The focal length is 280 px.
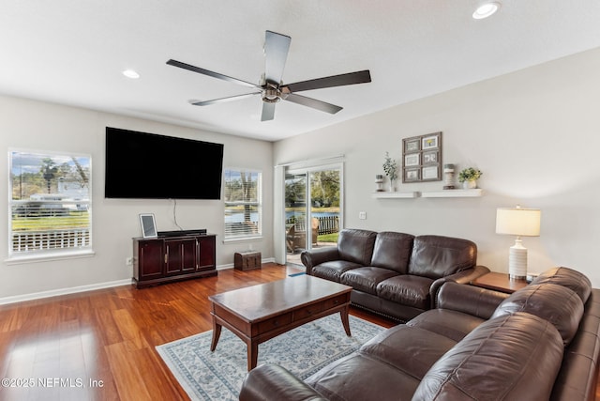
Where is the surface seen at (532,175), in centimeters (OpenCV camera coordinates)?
(246, -27, 299)

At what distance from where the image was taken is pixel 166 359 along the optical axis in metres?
2.44

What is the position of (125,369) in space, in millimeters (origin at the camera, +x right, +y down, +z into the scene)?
(-1414, 1364, 2291)

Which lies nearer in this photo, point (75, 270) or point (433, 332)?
point (433, 332)

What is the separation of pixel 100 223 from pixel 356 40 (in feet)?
14.7

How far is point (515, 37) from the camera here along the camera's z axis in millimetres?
2422

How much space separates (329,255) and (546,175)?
8.82 feet

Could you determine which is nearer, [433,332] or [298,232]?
[433,332]

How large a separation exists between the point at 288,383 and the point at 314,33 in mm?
2470

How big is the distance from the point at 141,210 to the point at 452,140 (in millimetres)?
4890

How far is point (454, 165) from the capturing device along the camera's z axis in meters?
3.56

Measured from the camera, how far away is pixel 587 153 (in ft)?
8.79

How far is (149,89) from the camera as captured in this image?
11.7ft

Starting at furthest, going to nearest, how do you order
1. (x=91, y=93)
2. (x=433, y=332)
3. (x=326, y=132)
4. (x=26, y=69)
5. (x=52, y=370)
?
(x=326, y=132), (x=91, y=93), (x=26, y=69), (x=52, y=370), (x=433, y=332)

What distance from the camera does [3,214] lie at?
3.80m

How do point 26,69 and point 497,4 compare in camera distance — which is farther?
point 26,69

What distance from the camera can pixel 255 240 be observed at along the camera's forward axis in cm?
626

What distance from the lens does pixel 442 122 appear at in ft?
12.1

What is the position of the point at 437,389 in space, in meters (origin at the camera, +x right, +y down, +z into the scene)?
(0.40, 0.54, 0.82)

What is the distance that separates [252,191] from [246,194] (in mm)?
189

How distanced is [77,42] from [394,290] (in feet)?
12.5

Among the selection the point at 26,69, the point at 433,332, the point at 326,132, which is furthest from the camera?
the point at 326,132

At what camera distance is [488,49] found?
262cm
